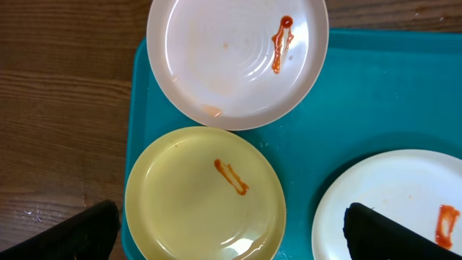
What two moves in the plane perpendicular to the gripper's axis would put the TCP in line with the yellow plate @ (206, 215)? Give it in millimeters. 31 millimeters left, 142 millimeters down
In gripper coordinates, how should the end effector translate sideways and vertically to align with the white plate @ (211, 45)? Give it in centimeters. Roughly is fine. 2 centimeters left, 4 centimeters up
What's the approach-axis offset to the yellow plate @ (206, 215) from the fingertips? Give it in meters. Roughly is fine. 0.14 meters
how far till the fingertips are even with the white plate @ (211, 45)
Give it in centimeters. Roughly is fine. 21 centimeters
